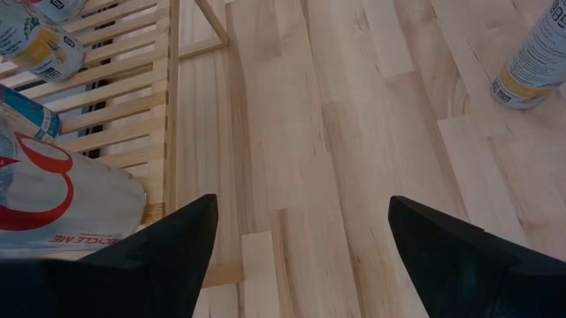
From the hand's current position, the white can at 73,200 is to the left.
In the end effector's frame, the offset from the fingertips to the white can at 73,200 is 13.3 cm to the left, 2.2 cm down and 5.0 cm forward.
